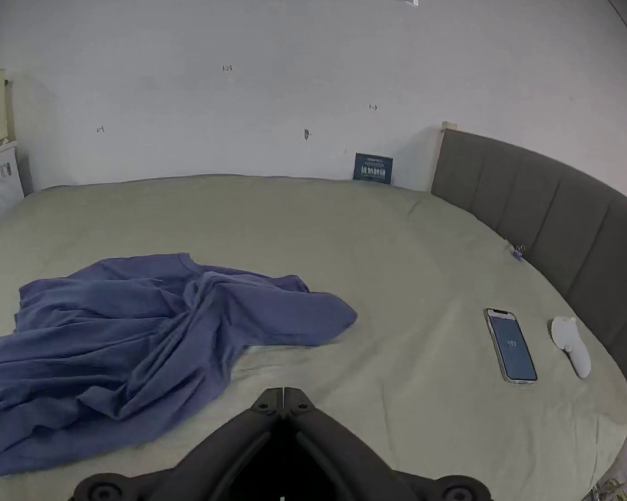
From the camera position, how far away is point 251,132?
0.987 meters

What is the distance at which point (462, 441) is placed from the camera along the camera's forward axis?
19.5cm

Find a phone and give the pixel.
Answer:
[510,339]

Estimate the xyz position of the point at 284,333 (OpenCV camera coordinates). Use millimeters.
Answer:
(-32, 95, 280)

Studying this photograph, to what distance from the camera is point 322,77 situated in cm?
90.9

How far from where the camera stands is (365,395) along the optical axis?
9.48 inches

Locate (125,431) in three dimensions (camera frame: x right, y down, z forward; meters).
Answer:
(-0.162, 0.155, 0.144)

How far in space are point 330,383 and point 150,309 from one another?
8.88 inches

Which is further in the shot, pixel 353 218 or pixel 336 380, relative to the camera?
pixel 353 218

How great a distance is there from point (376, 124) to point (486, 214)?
58.9cm

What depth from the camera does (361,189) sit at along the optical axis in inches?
36.89

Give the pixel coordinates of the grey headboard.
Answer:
(586, 231)

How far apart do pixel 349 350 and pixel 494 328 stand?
25.9 cm

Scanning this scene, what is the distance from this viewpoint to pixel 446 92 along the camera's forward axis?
949mm

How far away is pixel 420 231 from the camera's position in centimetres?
62.4

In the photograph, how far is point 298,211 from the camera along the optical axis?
0.667 m

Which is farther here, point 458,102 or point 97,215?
point 458,102

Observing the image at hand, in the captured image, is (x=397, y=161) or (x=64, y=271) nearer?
(x=64, y=271)

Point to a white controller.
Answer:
[571, 346]

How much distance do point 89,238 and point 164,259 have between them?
28.9 centimetres
